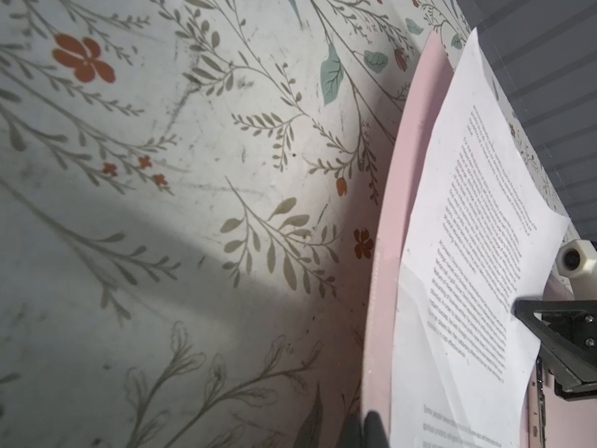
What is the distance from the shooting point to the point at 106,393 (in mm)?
99

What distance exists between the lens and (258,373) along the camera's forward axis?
12.4 cm

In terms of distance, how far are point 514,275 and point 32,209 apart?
29.6 cm

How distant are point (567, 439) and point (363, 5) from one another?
0.44m

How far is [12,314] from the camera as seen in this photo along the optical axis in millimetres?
94

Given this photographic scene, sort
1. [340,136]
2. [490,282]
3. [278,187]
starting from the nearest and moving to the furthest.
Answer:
[278,187]
[340,136]
[490,282]

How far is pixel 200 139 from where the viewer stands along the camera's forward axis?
0.13 m

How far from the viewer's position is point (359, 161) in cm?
18.7

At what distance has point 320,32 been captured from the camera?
19.1 cm

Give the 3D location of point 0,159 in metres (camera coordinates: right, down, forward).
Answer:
(-0.075, -0.015, 0.101)

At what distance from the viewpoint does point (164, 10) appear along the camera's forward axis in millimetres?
138

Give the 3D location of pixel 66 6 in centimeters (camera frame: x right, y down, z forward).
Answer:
(-6.9, -6.2, 11.9)

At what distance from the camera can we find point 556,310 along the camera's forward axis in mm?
241

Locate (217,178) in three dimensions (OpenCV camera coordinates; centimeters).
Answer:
(-2.9, -1.6, 13.4)

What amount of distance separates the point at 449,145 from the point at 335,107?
0.07 m

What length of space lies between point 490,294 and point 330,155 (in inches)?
6.30

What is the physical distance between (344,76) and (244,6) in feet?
0.21

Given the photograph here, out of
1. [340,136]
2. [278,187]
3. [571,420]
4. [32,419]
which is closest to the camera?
[32,419]

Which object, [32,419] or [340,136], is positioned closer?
[32,419]

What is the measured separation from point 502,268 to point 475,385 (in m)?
0.09

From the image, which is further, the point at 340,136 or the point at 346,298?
the point at 340,136

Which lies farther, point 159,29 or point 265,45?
point 265,45

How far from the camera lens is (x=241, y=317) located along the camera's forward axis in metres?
0.12
